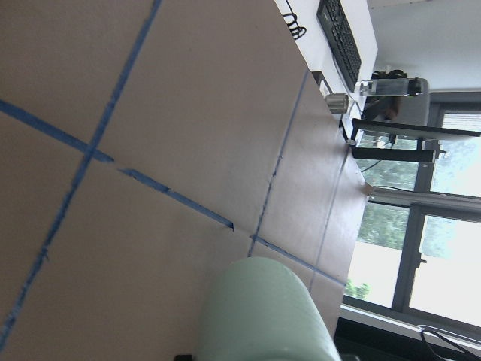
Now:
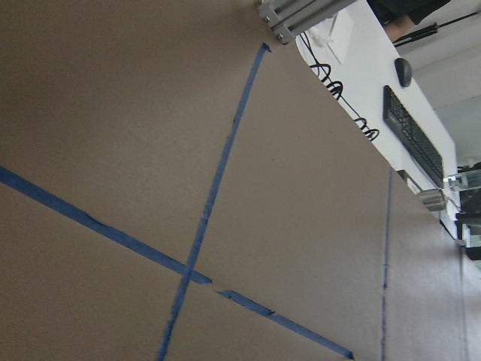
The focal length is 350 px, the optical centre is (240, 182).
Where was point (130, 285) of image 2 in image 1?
[32, 159]
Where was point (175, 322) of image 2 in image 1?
[76, 192]
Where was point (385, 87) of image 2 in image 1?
out of view
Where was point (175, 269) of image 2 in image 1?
[77, 147]
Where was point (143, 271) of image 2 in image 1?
[45, 147]
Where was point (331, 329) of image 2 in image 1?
[218, 205]
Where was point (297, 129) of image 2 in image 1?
[220, 18]
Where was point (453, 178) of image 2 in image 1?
[365, 83]
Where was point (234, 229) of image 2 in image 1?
[140, 114]
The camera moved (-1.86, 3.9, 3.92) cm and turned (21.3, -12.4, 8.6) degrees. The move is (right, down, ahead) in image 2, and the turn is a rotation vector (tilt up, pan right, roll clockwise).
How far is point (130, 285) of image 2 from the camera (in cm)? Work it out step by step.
Match in image 1: (32, 159)
Lens distortion: small
With the camera's turn undone = (32, 159) rotated by (-21.3, 12.4, -8.6) degrees = (124, 314)
Shift in y = 314 − 285 = 29 px
Pixels from centre = 314 − 182 = 132 px
Depth = (focal length × move down − pixels from centre × move ahead) / shift = (350 × 3.9 − 132 × 3.92) / 29 = (1365 − 517.44) / 29 = 847.56 / 29 = 29.2 cm
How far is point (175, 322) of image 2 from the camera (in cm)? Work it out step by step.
Match in image 1: (76, 192)
Lens distortion: small
With the camera's turn undone = (76, 192) rotated by (-21.3, 12.4, -8.6) degrees = (164, 344)
Shift in y = 344 − 322 = 22 px
Pixels from centre = 344 − 182 = 162 px
Depth = (focal length × move down − pixels from centre × move ahead) / shift = (350 × 3.9 − 162 × 3.92) / 22 = (1365 − 635.04) / 22 = 729.96 / 22 = 33.2 cm
